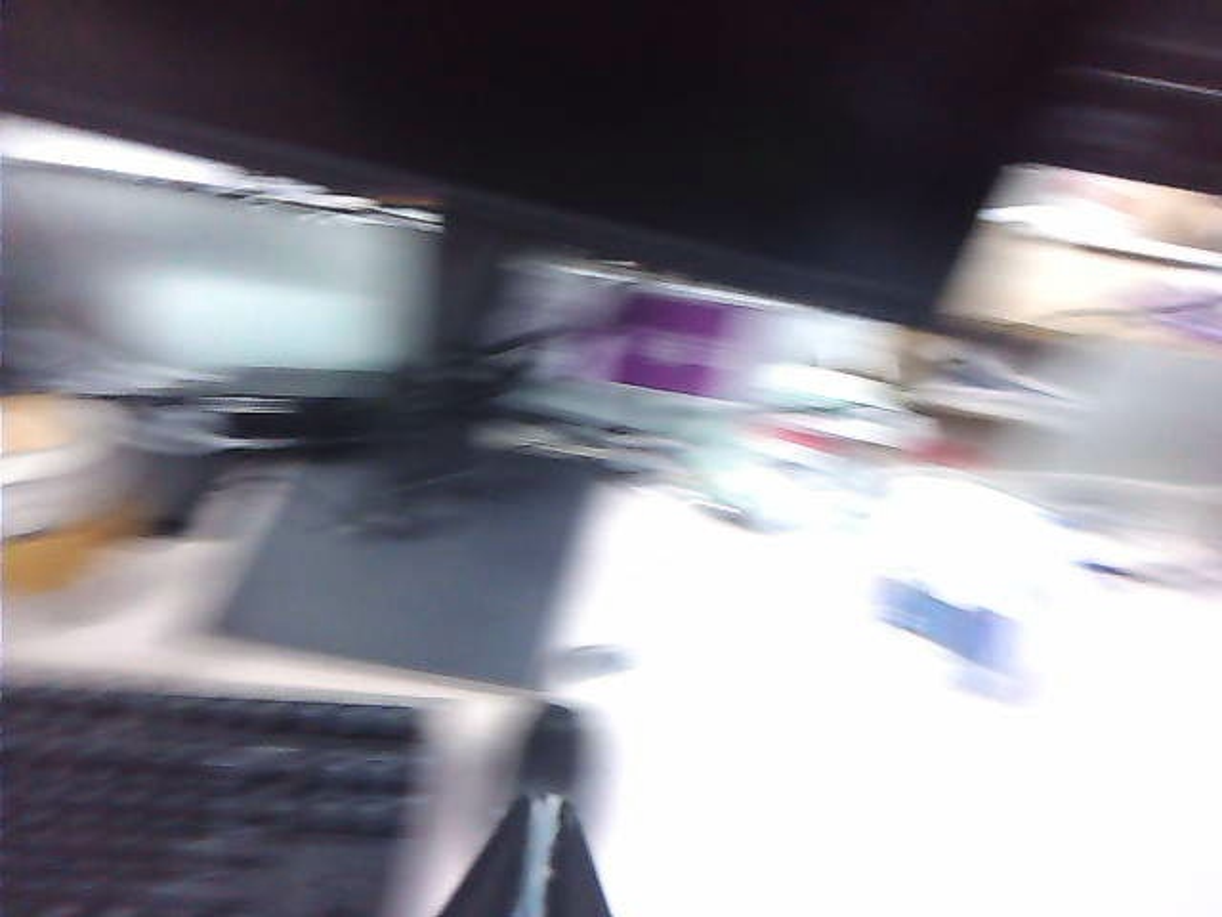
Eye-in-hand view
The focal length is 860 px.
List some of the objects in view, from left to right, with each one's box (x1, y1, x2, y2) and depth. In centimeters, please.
1. black keyboard: [0, 686, 424, 917], 40.6 cm
2. black monitor: [4, 0, 1090, 323], 35.7 cm
3. dark gray mat: [220, 455, 592, 688], 57.2 cm
4. purple box: [611, 290, 743, 397], 62.0 cm

